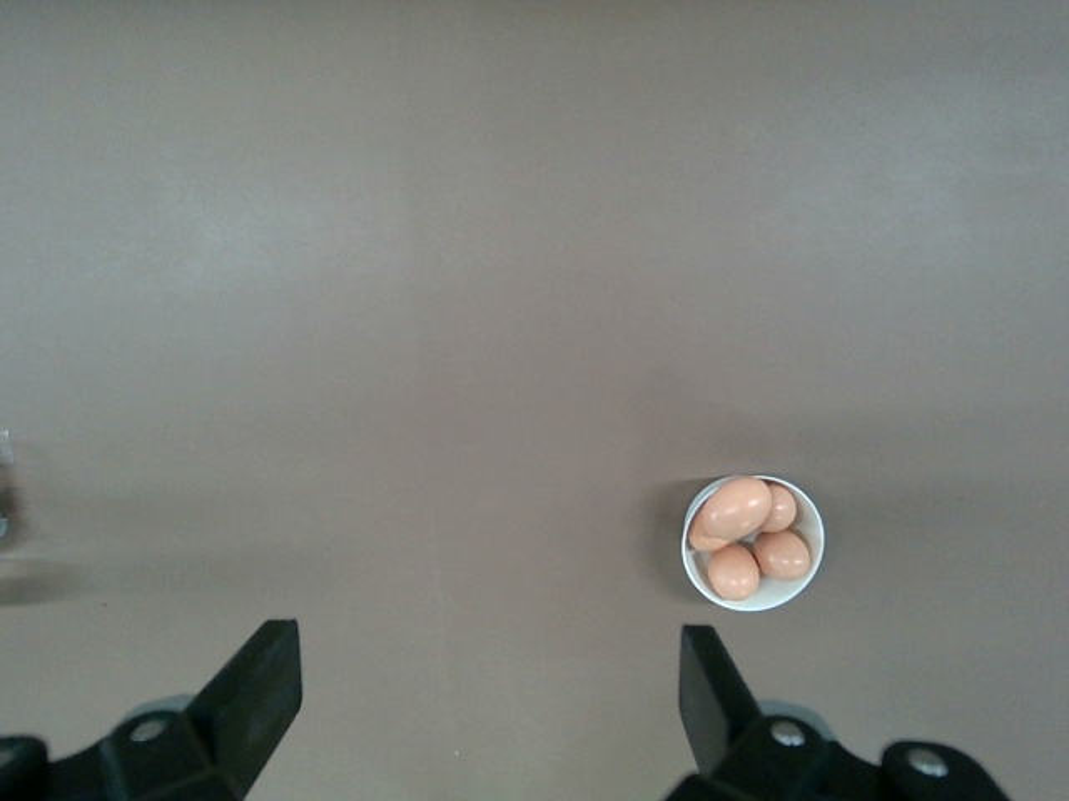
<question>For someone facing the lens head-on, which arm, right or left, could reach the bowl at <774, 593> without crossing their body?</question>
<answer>Left.</answer>
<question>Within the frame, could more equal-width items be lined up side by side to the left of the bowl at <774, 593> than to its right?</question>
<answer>Yes.</answer>
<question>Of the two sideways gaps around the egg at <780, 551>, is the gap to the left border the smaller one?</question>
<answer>No.</answer>
